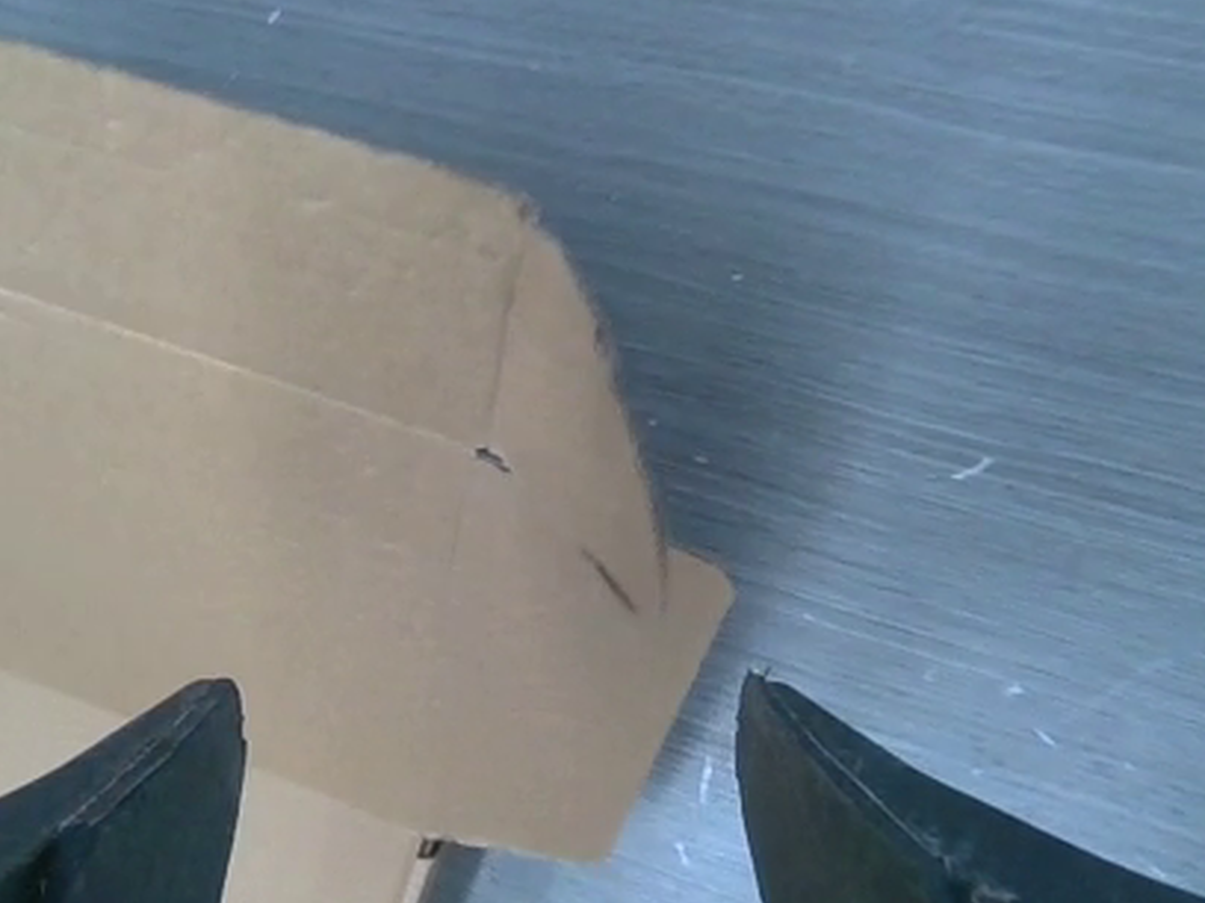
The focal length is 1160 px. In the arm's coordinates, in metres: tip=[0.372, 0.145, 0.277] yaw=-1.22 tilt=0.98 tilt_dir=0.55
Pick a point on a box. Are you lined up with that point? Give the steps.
Box: at (69, 393)
Where the gripper would land if lowered vertically: (632, 673)
Error right in the picture: about -0.114 m
Error up in the picture: about 0.061 m
Picture right, in the arm's axes = (cos(yaw), sin(yaw)) = (cos(-1.22), sin(-1.22)) = (0.344, -0.939)
Picture up, in the arm's axes = (-sin(yaw), cos(yaw)) = (0.939, 0.344)
Move = error right * picture right + error up * picture up = -0.114 * (0.344, -0.939) + 0.061 * (0.939, 0.344) = (0.018, 0.128) m
Target = tip + move = (0.372, 0.145) + (0.018, 0.128) = (0.390, 0.273) m
Distance to move = sqrt(0.018^2 + 0.128^2) = 0.129 m
Lined up (within 0.02 m)? 0.129 >= 0.02, so no
